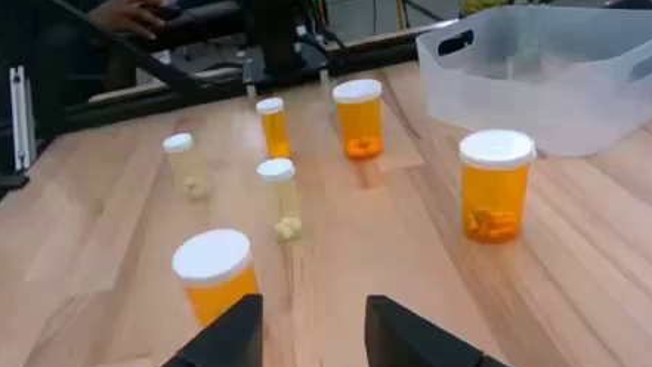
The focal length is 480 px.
How far ahead of the fingertips is the round white cap at (355, 92), measured along the gripper's pointing direction?
[A] 25 cm
[B] 75 cm
[C] 36 cm
[D] 52 cm
Answer: C
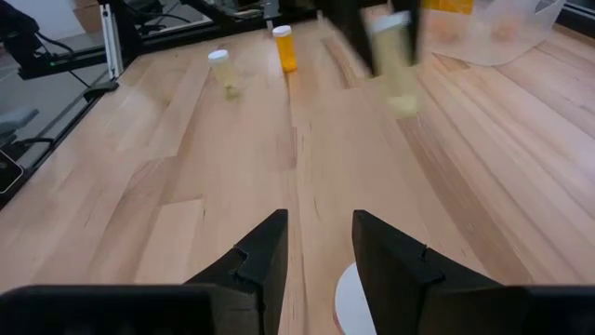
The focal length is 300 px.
How far ahead of the fingertips is the white cap at (282, 31), measured along the gripper's pointing direction?
[A] 61 cm
[B] 37 cm
[C] 101 cm
[D] 168 cm
Answer: B
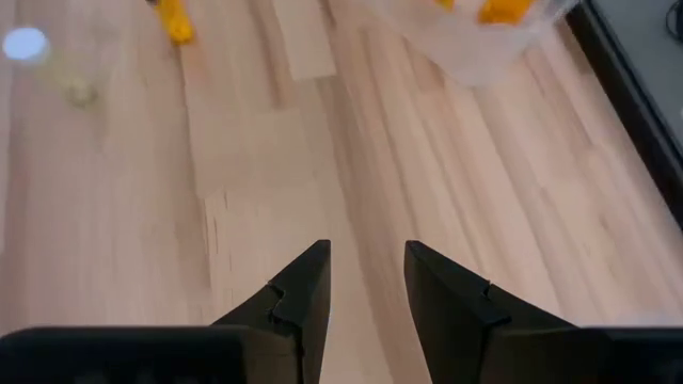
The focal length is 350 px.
How far ahead of the fingertips is the white cap, measured along the gripper's pointing direction?
[A] 16 cm
[B] 8 cm
[C] 32 cm
Answer: A
